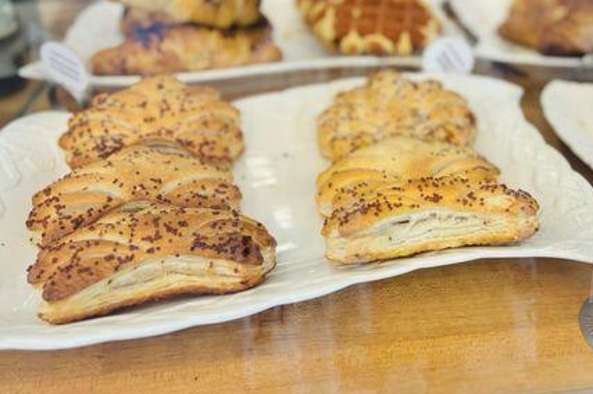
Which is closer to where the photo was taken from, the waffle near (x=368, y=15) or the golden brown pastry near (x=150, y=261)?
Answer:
Looks like the golden brown pastry.
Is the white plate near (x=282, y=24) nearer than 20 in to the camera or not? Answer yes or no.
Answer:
No
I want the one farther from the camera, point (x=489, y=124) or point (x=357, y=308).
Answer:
Point (x=489, y=124) is further.
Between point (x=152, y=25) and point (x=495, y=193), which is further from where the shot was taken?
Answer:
Point (x=152, y=25) is farther.
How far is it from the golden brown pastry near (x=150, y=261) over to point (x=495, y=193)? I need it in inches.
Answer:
That's roughly 6.9 in.
